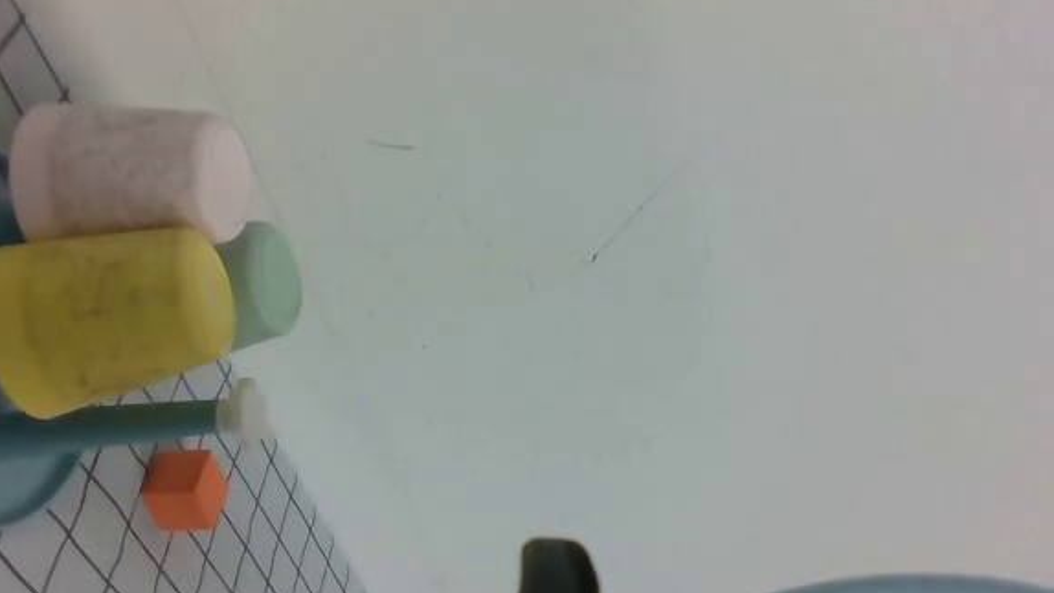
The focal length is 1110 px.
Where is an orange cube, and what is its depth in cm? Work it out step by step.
Location: (186, 487)
Edges: (142, 491), (226, 491)
Span in the image = 226 - 142 = 84 px
True span ≈ 5.5 cm
Distance = focal length · true span / span in the image = 1110 · 5.5 / 84 = 72.7 cm
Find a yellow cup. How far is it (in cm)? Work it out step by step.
Location: (89, 318)
Edges: (82, 238), (130, 390)
Span in the image = √((130 - 82)² + (390 - 238)²) = 159 px
True span ≈ 7.3 cm
Distance = focal length · true span / span in the image = 1110 · 7.3 / 159 = 51.0 cm
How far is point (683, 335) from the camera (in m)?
0.800
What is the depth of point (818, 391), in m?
0.819
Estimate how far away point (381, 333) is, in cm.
84.0
